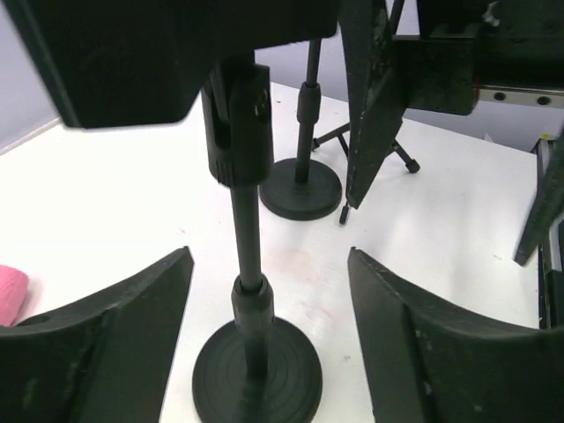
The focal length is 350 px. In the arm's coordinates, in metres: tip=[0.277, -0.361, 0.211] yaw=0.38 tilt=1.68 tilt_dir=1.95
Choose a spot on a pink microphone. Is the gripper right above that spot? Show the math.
Pink microphone: at (14, 281)
Spot straight below the gripper: (269, 259)
Offset right in the picture ≈ -0.239 m
Offset up in the picture ≈ 0.091 m (measured parallel to the ground, though from here the point appears below the landing spot)
Picture right, in the arm's axes = (cos(yaw), sin(yaw)) = (cos(0.38), sin(0.38)) = (0.929, 0.371)
Picture up, in the arm's axes = (-sin(yaw), cos(yaw)) = (-0.371, 0.929)
Move = offset right × picture right + offset up × picture up = -0.239 × (0.929, 0.371) + 0.091 × (-0.371, 0.929) = (-0.256, -0.004) m
New position = tip + move = (0.277, -0.361) + (-0.256, -0.004) = (0.021, -0.365) m
Length of the move = √((-0.256)² + (-0.004)²) = 0.256 m
Lined up (within 0.02 m)? 0.256 ≥ 0.02, so no
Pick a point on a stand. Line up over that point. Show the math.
Stand: at (257, 370)
Spot straight below the gripper: (269, 259)
Offset right in the picture ≈ -0.011 m
Offset up in the picture ≈ 0.017 m (measured parallel to the ground, though from here the point appears below the landing spot)
Picture right, in the arm's axes = (cos(yaw), sin(yaw)) = (cos(0.38), sin(0.38)) = (0.929, 0.371)
Picture up, in the arm's axes = (-sin(yaw), cos(yaw)) = (-0.371, 0.929)
Move = offset right × picture right + offset up × picture up = -0.011 × (0.929, 0.371) + 0.017 × (-0.371, 0.929) = (-0.017, 0.012) m
New position = tip + move = (0.277, -0.361) + (-0.017, 0.012) = (0.260, -0.349) m
Length of the move = √((-0.017)² + 0.012²) = 0.021 m
Lined up to begin with (within 0.02 m)? 0.021 ≥ 0.02, so no
